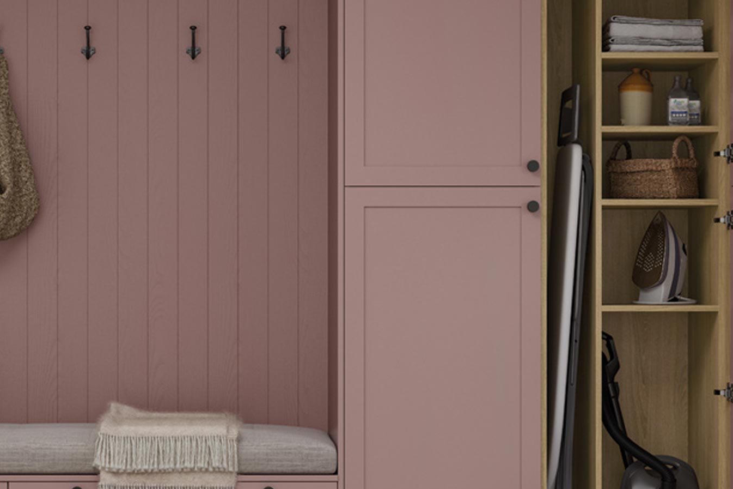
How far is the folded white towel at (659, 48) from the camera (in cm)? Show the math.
Edges: (604, 48), (704, 48)
Real size across the line of sight: about 31.2 cm
Size in pixels = 704 - 604 = 100 px
Focal length: about 1100 px
Distance from the camera = focal length * real size / size in pixels = 1100 * 31.2 / 100 = 343.2 cm
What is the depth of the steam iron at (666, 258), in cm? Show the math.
Edges: (658, 211), (671, 303)
Real size across the line of sight: about 29.1 cm
Size in pixels = sqrt((671 - 658)^2 + (303 - 211)^2) = 93 px
Distance from the camera = focal length * real size / size in pixels = 1100 * 29.1 / 93 = 344.2 cm
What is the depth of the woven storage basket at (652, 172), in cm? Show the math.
Edges: (605, 166), (699, 166)
Real size across the line of sight: about 29.5 cm
Size in pixels = 699 - 605 = 94 px
Distance from the camera = focal length * real size / size in pixels = 1100 * 29.5 / 94 = 345.2 cm
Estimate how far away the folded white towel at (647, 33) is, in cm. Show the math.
Edges: (605, 31), (703, 33)
Real size across the line of sight: about 30.8 cm
Size in pixels = sqrt((703 - 605)^2 + (33 - 31)^2) = 98 px
Distance from the camera = focal length * real size / size in pixels = 1100 * 30.8 / 98 = 345.7 cm
